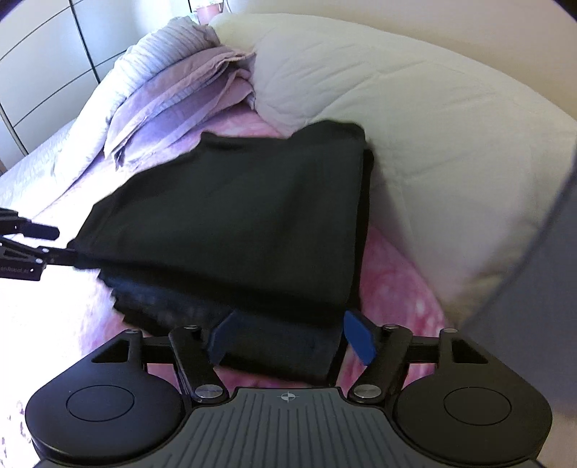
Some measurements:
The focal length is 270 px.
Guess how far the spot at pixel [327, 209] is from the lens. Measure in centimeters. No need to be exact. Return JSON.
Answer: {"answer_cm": 24}
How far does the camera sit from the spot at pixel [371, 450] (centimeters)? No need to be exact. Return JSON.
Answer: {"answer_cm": 4}
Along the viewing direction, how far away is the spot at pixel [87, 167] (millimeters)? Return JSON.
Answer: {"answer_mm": 742}
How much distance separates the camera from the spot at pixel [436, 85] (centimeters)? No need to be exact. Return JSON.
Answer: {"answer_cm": 24}
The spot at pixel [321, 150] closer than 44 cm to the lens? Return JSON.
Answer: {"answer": true}
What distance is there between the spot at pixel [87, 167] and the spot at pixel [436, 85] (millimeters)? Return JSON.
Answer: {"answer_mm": 1019}
